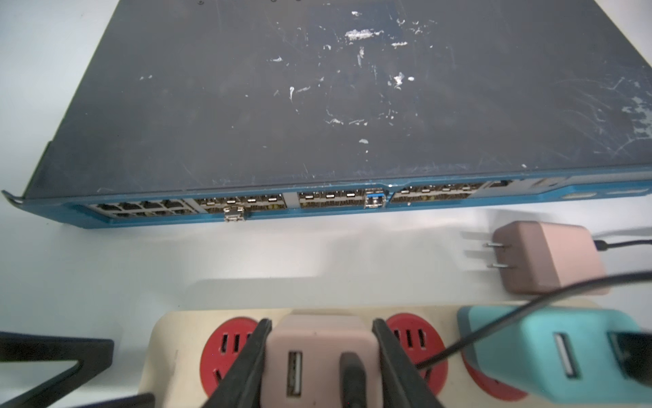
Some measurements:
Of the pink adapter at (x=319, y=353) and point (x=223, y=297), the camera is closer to the pink adapter at (x=319, y=353).
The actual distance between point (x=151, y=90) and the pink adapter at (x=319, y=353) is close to 203 mm.
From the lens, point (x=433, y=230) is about 174 mm away.
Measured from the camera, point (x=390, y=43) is 190 mm away.
